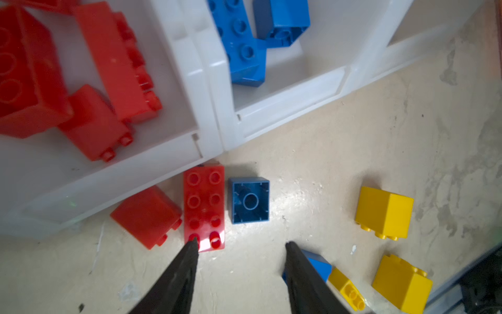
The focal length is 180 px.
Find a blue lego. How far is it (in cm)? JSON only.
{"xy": [281, 16], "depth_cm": 13.0}
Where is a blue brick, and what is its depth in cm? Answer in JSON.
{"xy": [227, 10], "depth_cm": 11.8}
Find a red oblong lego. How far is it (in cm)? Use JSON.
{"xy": [108, 35], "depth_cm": 10.5}
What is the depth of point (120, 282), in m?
0.14
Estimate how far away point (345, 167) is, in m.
0.19
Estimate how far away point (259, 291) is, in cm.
17.4
